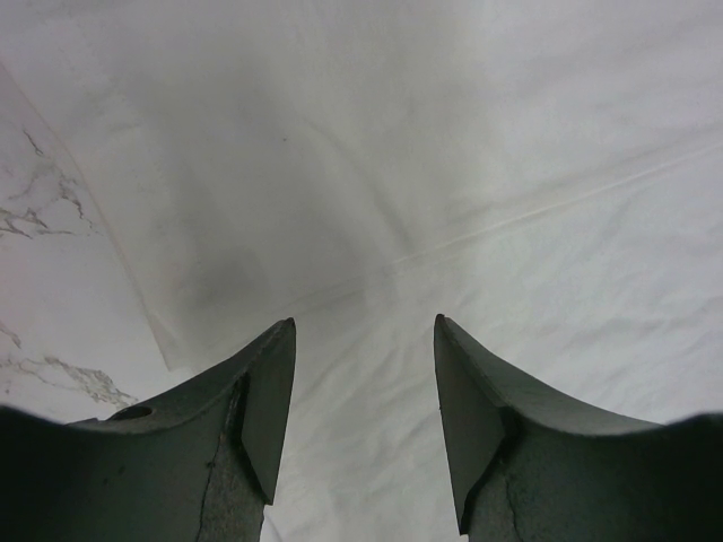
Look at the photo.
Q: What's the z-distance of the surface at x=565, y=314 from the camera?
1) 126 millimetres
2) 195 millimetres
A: 2)
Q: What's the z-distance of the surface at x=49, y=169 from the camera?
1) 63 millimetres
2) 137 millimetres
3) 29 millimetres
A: 2)
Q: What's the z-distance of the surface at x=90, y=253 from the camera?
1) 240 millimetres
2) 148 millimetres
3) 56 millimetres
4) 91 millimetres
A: 2)
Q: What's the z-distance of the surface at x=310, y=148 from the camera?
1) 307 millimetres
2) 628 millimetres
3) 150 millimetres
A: 3)
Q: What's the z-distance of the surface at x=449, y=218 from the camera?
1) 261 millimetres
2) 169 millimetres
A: 2)
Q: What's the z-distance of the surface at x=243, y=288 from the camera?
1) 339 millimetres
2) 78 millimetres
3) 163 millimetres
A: 3)
